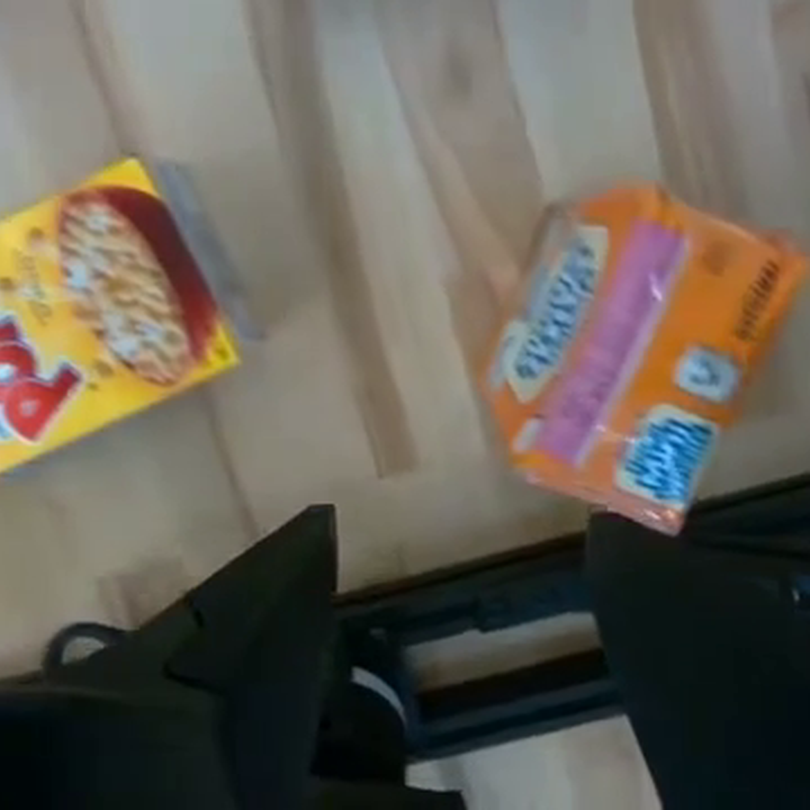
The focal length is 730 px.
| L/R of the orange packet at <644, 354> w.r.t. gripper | right |
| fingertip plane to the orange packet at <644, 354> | 5.3 centimetres |
